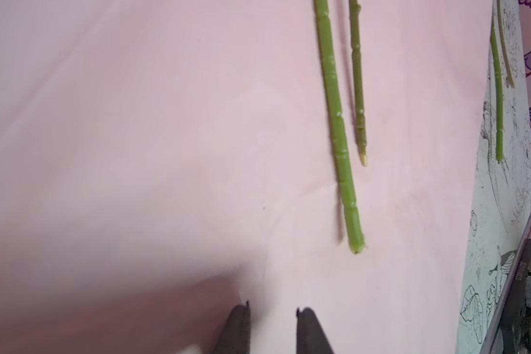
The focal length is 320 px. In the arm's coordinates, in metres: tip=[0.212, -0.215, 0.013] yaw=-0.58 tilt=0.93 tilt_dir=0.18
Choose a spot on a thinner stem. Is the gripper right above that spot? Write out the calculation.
Thinner stem: pixel (352, 10)
Spot straight below the gripper: (250, 321)
Gap right in the picture ≈ 0.053 m
Gap up in the picture ≈ 0.111 m
Picture right, in the arm's axes = (cos(yaw), sin(yaw)) = (cos(-0.58), sin(-0.58)) = (0.836, -0.548)
Picture up, in the arm's axes = (-sin(yaw), cos(yaw)) = (0.548, 0.836)
Move = gap right × picture right + gap up × picture up = 0.053 × (0.836, -0.548) + 0.111 × (0.548, 0.836) = (0.105, 0.064) m
New position = tip + move = (0.212, -0.215) + (0.105, 0.064) = (0.317, -0.151) m
Distance to move = √(0.105² + 0.064²) = 0.123 m
Lined up (within 0.02 m)? 0.123 ≥ 0.02, so no
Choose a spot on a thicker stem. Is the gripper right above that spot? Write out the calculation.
Thicker stem: pixel (326, 60)
Spot straight below the gripper: (250, 321)
Gap right in the picture ≈ 0.035 m
Gap up in the picture ≈ 0.085 m
Picture right, in the arm's axes = (cos(yaw), sin(yaw)) = (cos(-0.58), sin(-0.58)) = (0.836, -0.548)
Picture up, in the arm's axes = (-sin(yaw), cos(yaw)) = (0.548, 0.836)
Move = gap right × picture right + gap up × picture up = 0.035 × (0.836, -0.548) + 0.085 × (0.548, 0.836) = (0.076, 0.052) m
New position = tip + move = (0.212, -0.215) + (0.076, 0.052) = (0.288, -0.163) m
Distance to move = √(0.076² + 0.052²) = 0.092 m
Lined up (within 0.02 m)? 0.092 ≥ 0.02, so no
